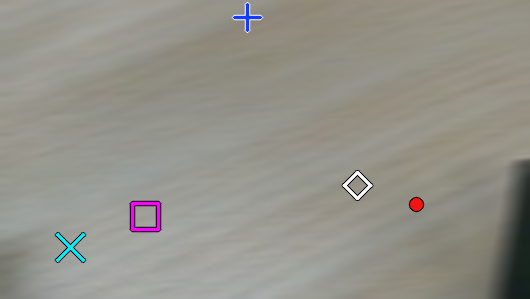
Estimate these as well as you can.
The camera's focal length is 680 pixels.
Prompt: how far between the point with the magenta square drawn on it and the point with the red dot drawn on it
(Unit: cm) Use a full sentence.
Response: The point with the magenta square drawn on it and the point with the red dot drawn on it sit about 4.5 cm from each other.

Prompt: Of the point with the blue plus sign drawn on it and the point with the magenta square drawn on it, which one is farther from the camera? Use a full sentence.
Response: Of the pair the point with the magenta square drawn on it and the point with the blue plus sign drawn on it, the one farther out is the point with the blue plus sign drawn on it.

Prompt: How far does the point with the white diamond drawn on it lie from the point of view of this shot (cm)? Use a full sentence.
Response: The point with the white diamond drawn on it is at a depth of 11.8 cm.

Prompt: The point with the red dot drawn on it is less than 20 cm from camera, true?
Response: yes

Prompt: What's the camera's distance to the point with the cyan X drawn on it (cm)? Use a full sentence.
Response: The point with the cyan X drawn on it has a depth from the camera of 10.7 cm.

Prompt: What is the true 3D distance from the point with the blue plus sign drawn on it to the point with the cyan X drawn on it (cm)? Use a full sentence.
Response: The actual distance between the point with the blue plus sign drawn on it and the point with the cyan X drawn on it is close to 5.7 cm.

